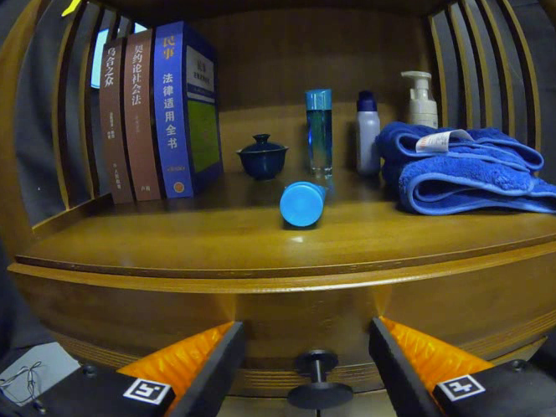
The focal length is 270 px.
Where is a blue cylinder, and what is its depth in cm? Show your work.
Pixel: (302, 203)
Opposite edges: (279, 201), (322, 208)
Size in the image = √((322 − 279)² + (208 − 201)²) = 44 px
True size ≈ 3.0 cm
Depth = focal length × true size / size in the image = 270 × 3.0 / 44 = 18.4 cm
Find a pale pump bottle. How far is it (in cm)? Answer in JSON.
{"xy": [419, 99], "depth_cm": 33.9}
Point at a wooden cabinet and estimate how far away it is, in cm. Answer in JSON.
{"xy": [298, 306], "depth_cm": 12.7}
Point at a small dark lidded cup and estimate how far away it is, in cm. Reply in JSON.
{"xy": [263, 157], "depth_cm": 35.2}
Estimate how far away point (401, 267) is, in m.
0.136
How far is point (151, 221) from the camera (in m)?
0.224
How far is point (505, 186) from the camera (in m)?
0.175
